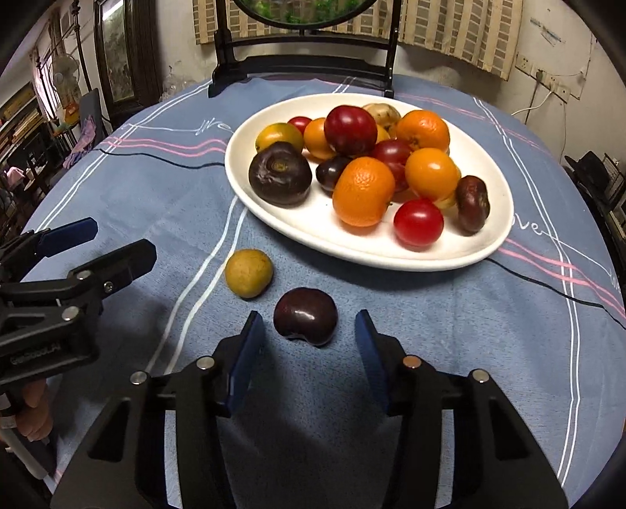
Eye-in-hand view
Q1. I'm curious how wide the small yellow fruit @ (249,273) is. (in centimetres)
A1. Approx. 2.6 centimetres.

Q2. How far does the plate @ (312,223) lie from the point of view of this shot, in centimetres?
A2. Approx. 16.3 centimetres.

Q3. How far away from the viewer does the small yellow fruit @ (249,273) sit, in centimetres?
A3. Approx. 12.6 centimetres.

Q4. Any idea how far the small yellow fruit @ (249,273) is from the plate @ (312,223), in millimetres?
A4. Approx. 59 millimetres.

